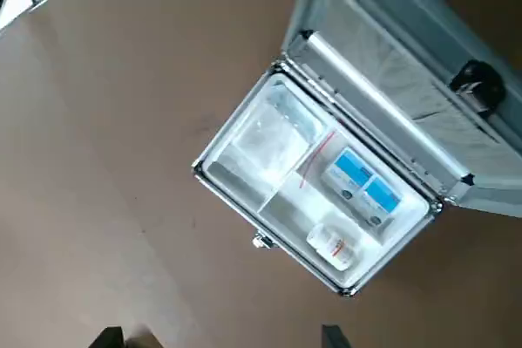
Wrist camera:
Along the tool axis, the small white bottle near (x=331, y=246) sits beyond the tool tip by 0.26 m.
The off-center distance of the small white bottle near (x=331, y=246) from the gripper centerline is 0.11 m right.
